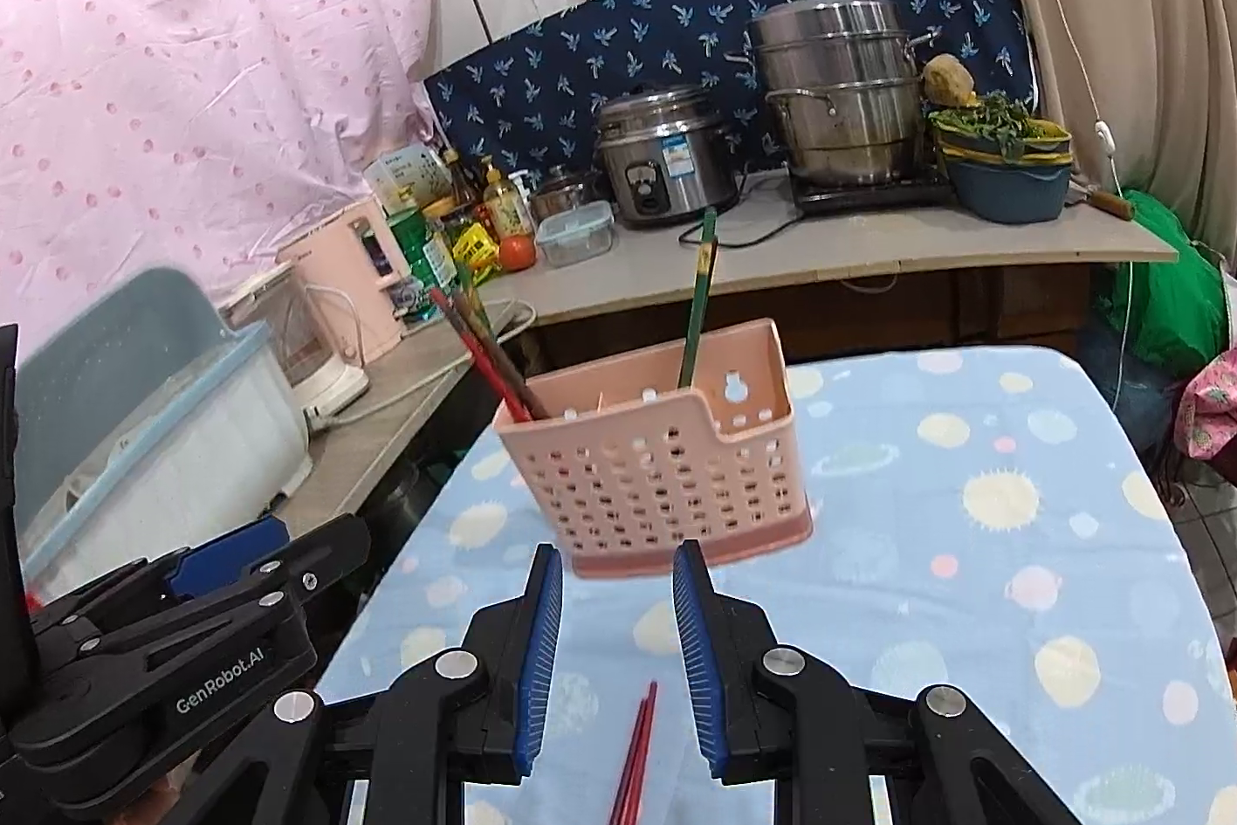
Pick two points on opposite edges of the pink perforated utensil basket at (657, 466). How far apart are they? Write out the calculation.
Real size: about 18.0 cm
Opposite edges: (532, 494), (795, 428)
Apparent size = sqrt((795 - 532)^2 + (494 - 428)^2) = 271 px
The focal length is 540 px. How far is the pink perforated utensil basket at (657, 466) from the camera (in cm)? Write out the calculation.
Depth = focal length * real size / apparent size = 540 * 18.0 / 271 = 35.9 cm
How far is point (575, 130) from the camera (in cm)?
118.5
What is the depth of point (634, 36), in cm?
97.8
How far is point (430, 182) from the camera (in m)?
1.210
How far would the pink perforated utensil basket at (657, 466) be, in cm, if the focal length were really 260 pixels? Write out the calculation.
Depth = focal length * real size / apparent size = 260 * 18.0 / 271 = 17.3 cm
